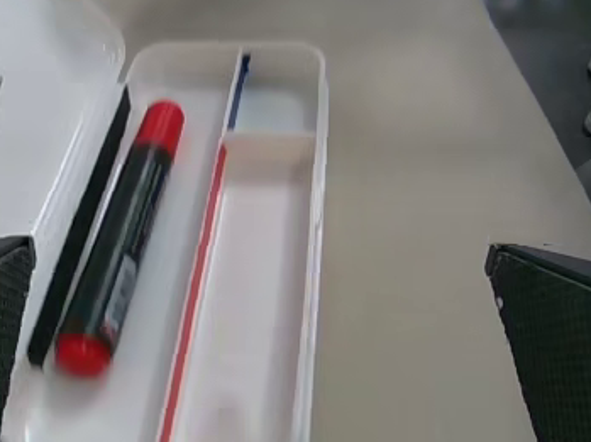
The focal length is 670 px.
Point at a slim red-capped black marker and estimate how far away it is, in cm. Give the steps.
Pixel: (95, 312)
Edge pixels: (98, 229), (144, 246)
Apparent size = √((144 - 98)² + (246 - 229)²) = 49 px
True size ≈ 1.5 cm
Depth = focal length · true size / apparent size = 670 · 1.5 / 49 = 20.5 cm
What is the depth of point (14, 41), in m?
0.221
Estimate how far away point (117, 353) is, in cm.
20.8
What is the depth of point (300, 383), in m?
0.169
